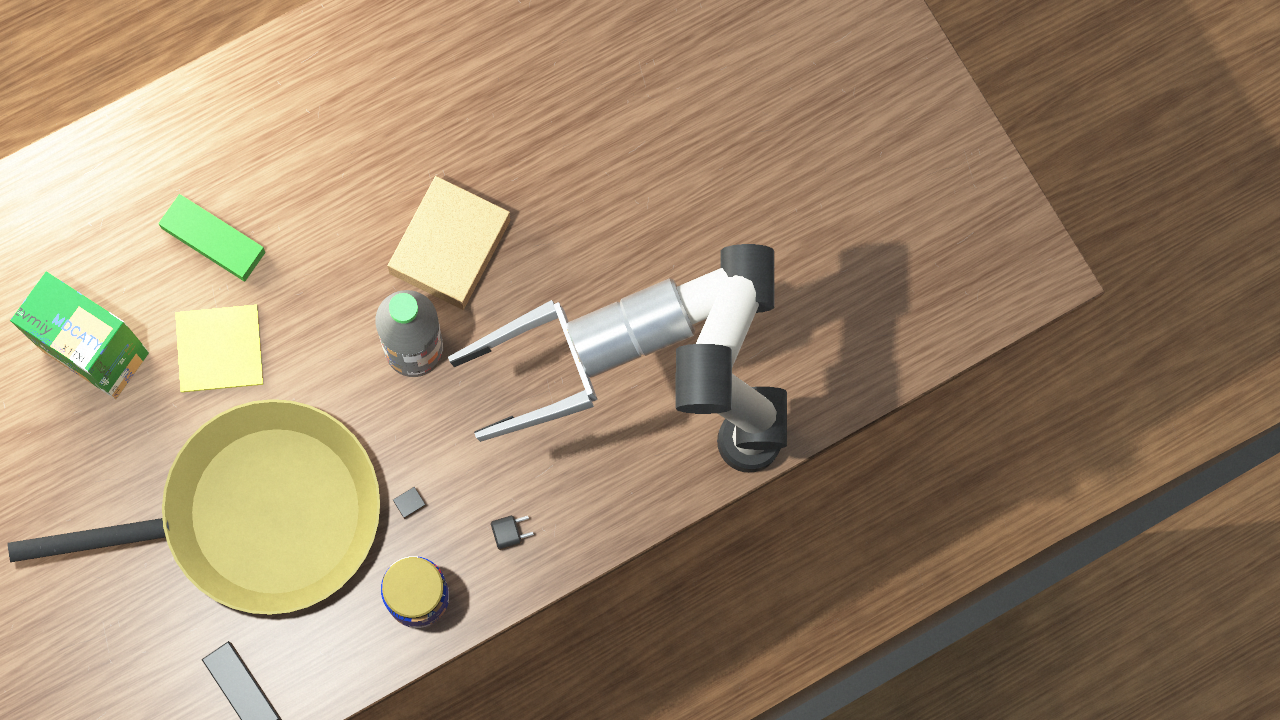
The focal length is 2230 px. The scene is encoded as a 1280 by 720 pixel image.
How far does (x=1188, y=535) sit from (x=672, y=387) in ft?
3.83

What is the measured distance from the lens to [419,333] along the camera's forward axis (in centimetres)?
238.8

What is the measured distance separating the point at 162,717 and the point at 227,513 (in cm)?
23.5

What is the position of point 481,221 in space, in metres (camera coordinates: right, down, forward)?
(-0.181, -0.158, 2.545)

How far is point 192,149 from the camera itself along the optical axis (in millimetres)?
2589

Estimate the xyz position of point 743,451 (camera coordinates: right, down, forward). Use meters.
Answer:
(0.116, 0.103, 2.501)

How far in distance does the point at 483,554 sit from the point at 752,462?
1.051 feet

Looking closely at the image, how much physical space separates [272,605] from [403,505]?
0.597ft

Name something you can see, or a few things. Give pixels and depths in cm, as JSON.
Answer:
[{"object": "block", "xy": [212, 237], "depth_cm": 254.4}, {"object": "pan", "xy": [256, 509], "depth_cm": 250.4}]

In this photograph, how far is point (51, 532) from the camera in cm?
249.2

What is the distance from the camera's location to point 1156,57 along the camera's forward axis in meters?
3.53

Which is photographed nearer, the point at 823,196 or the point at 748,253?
the point at 748,253

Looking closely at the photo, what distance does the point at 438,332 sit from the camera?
2442 mm

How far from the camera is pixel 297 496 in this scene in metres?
2.51

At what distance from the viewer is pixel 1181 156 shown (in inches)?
137.86

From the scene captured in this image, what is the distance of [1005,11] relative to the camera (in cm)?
353.8

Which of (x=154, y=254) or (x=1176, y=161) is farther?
(x=1176, y=161)
